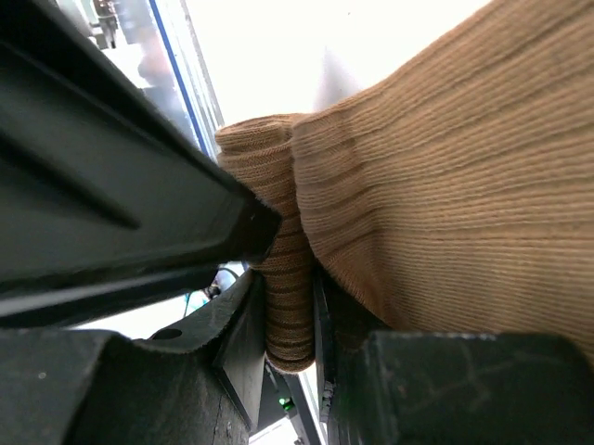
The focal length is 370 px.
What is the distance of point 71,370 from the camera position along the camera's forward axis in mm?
32

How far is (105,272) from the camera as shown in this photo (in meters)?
0.07

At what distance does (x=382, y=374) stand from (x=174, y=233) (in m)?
0.06

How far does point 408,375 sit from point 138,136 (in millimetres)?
72

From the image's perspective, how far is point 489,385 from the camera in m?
0.03

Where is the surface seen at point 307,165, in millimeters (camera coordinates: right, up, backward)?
(1, 15, -97)

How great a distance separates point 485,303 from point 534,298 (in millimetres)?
12

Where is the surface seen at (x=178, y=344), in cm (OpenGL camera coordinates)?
(-2.3, -2.2, -6.6)

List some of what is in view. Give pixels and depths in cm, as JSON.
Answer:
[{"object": "tan sock", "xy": [445, 185], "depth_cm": 6.8}]

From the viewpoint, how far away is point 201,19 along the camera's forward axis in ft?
0.62

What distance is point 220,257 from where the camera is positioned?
83 millimetres

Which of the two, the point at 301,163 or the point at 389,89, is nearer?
the point at 389,89

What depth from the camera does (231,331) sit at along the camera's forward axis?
77 mm

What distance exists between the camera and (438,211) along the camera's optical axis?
72mm

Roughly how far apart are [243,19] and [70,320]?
119 millimetres

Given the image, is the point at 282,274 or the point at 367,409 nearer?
the point at 367,409

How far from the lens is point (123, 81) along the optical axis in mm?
74

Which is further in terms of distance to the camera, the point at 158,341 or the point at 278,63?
the point at 278,63
